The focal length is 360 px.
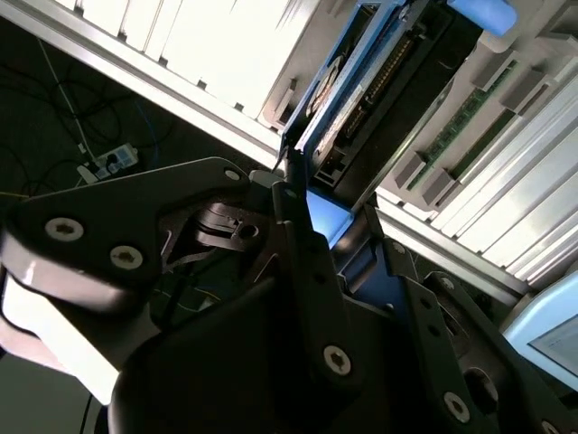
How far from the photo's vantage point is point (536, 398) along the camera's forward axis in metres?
0.084

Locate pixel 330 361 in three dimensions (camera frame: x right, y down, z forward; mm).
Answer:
(8, 27, 65)

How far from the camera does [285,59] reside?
31.8 cm

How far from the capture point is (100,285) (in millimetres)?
64

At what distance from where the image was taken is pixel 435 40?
117 millimetres

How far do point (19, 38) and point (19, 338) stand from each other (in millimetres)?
1356

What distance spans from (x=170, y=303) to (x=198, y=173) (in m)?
1.453

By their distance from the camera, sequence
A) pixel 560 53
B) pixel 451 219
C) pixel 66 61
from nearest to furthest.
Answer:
pixel 560 53, pixel 451 219, pixel 66 61

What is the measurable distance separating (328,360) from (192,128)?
1.203 meters

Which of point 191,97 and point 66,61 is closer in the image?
point 191,97

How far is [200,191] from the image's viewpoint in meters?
0.097

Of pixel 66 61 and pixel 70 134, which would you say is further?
pixel 70 134

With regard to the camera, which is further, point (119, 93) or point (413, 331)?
point (119, 93)

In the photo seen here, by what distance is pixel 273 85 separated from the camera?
330 mm

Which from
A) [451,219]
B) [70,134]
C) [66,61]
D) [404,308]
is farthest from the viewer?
[70,134]

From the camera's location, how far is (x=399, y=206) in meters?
0.388

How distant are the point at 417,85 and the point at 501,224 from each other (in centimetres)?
33.5

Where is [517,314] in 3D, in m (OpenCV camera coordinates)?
(0.275, 0.118, 0.422)

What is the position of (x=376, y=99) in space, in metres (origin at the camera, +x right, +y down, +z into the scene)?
(0.031, -0.041, 0.126)

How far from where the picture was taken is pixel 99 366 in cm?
6.2

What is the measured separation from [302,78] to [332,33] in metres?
0.044

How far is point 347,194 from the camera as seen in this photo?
135mm
